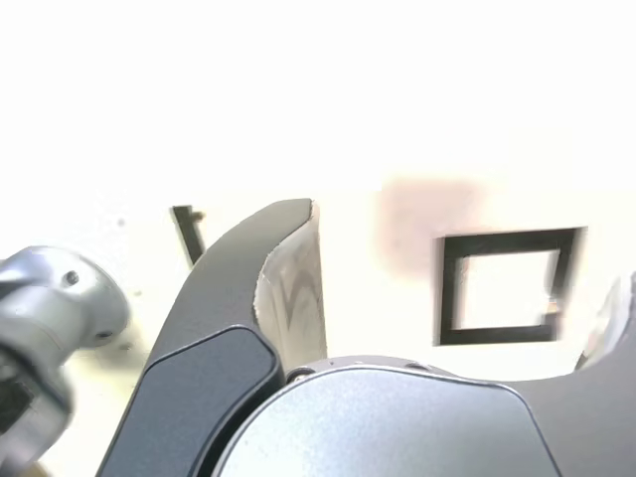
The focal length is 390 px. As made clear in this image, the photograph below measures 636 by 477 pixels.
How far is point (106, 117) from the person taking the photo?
0.823 feet

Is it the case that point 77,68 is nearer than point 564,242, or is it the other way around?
point 77,68

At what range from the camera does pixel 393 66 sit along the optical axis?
0.726ft

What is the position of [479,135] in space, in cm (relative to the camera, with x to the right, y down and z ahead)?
(10.1, -6.3, 23.6)

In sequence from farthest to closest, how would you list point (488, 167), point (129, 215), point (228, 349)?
point (129, 215)
point (488, 167)
point (228, 349)

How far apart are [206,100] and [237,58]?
33mm

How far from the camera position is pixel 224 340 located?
71 mm

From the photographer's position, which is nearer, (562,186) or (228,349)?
(228,349)

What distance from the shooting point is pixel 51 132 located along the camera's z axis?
25.9 cm

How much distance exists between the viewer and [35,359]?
0.847 ft

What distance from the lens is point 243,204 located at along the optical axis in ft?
0.896

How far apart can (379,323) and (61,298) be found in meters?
0.249

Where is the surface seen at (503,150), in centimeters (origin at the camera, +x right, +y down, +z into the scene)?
(11.7, -5.5, 23.9)

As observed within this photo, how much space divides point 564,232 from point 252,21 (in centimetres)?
24.2

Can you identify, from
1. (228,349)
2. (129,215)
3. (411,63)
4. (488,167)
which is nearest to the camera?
(228,349)

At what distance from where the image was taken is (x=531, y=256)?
275 millimetres

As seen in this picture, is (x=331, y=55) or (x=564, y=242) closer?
(x=331, y=55)

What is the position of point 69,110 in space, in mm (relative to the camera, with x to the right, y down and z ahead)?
(-160, -84, 250)

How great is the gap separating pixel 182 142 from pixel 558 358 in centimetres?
34.0

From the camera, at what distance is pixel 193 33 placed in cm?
22.2

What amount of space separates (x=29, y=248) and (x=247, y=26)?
24.3 cm

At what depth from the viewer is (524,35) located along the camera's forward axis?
208mm

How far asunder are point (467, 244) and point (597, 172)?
90 millimetres
